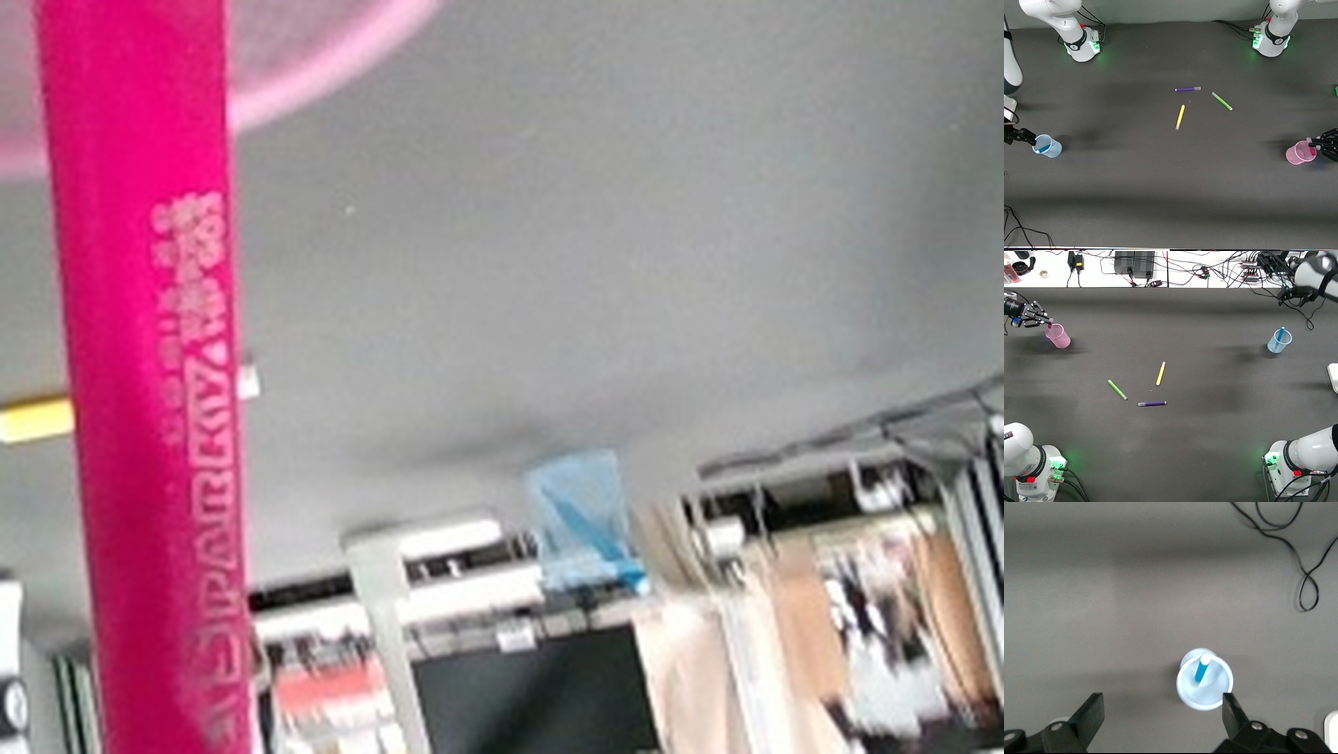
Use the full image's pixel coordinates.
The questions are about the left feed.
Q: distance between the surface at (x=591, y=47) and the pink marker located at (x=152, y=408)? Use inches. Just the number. 12.6
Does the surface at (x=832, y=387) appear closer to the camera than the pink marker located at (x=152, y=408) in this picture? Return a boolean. false
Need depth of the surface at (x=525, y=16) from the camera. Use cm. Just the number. 38.9
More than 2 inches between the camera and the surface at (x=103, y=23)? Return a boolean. true
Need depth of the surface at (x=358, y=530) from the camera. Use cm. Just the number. 138.4
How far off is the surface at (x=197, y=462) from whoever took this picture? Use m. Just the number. 0.121
